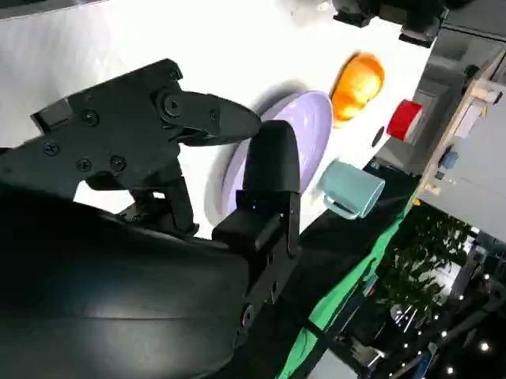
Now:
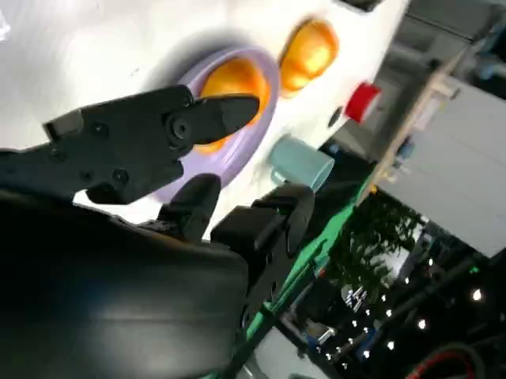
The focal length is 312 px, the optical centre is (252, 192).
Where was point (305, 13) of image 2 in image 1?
[353, 50]
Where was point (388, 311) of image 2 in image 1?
[443, 332]
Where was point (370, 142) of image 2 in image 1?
[410, 156]
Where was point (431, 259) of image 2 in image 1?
[487, 273]
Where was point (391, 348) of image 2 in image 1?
[450, 373]
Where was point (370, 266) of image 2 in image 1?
[419, 284]
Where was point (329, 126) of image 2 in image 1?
[372, 146]
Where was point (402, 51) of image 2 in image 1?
[438, 62]
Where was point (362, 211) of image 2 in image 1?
[406, 225]
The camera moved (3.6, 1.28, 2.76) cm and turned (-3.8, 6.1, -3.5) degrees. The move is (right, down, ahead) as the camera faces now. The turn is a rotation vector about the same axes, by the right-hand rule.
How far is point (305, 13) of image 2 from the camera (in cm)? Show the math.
Same point in image 1: (353, 50)
Lens distortion: small
Without the rotation = (353, 50) rotated by (3.8, -6.1, 3.5) degrees = (329, 35)
Shift in x = 329 - 305 = 24 px
Pixels from centre = 329 - 252 = 77 px
Depth = (focal length * move right - pixels from centre * move ahead) / shift = (312 * 3.6 - 77 * 2.76) / 24 = (1123.2 - 212.52) / 24 = 910.68 / 24 = 37.9 cm
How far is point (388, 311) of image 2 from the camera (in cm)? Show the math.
Same point in image 1: (443, 332)
Lens distortion: small
Without the rotation = (443, 332) rotated by (3.8, -6.1, 3.5) degrees = (388, 310)
Shift in y = 310 - 311 = -1 px, too small to triangulate
Estimated depth: about 509.5 cm
